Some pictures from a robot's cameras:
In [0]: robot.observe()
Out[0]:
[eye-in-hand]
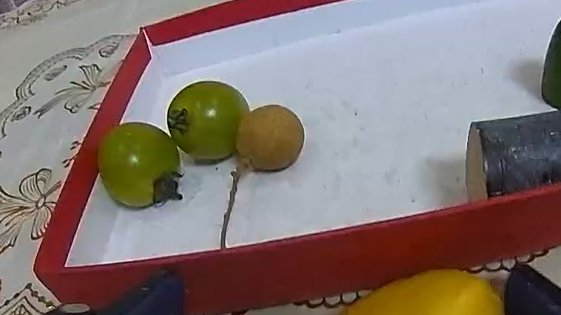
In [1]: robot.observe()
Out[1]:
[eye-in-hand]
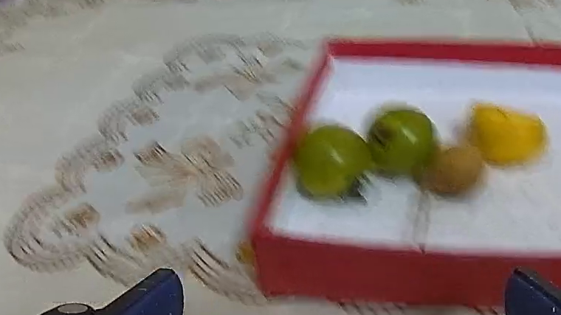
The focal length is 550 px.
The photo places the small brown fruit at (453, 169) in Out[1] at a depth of 9.6 in.
